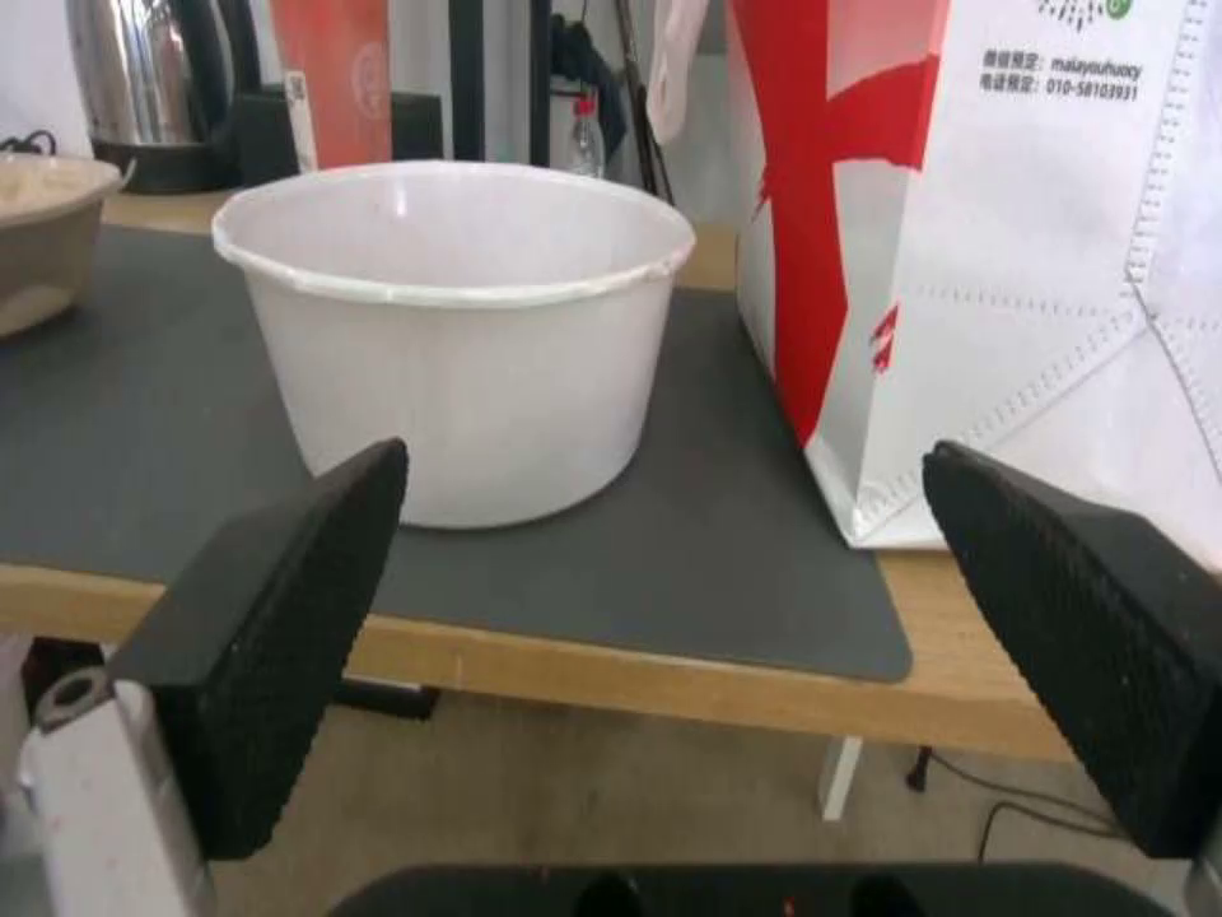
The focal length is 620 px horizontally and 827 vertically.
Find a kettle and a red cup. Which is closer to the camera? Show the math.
Kettle: pixel (163, 65), depth ≈ 70.3 cm
Red cup: pixel (332, 40), depth ≈ 40.1 cm
Depths: 40.1 < 70.3
Closer: red cup
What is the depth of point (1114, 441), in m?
0.254
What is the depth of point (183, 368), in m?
0.384
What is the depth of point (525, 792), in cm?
119.3
